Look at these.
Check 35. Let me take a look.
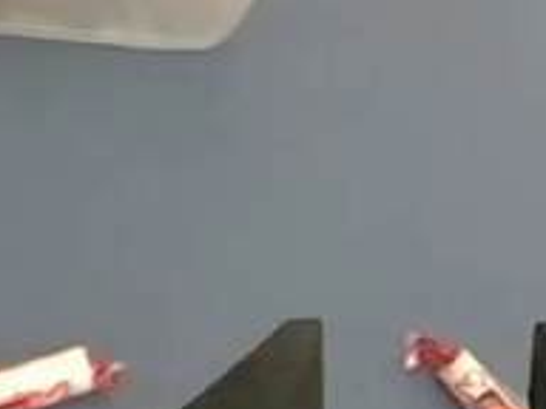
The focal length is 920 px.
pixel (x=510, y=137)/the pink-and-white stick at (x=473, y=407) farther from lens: pixel (x=510, y=137)
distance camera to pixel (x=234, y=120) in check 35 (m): 0.31
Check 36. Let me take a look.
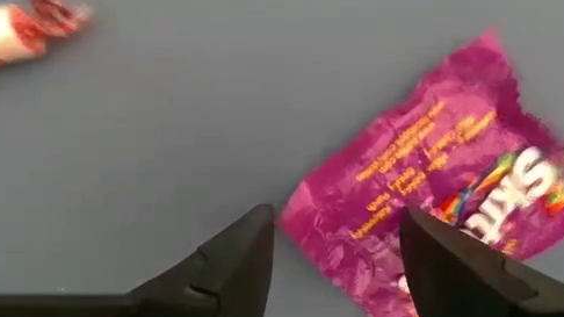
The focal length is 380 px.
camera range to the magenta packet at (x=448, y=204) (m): 0.11
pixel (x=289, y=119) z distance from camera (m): 0.11
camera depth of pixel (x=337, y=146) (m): 0.11
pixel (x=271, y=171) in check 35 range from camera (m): 0.31
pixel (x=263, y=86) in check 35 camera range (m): 0.32
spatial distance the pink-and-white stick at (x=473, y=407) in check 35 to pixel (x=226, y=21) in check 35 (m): 0.15
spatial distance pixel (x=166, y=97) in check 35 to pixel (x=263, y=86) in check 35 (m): 0.04
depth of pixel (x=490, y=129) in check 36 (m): 0.11
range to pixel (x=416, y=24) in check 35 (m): 0.36
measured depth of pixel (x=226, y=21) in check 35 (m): 0.31
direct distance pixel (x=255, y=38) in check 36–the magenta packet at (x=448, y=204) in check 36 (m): 0.08
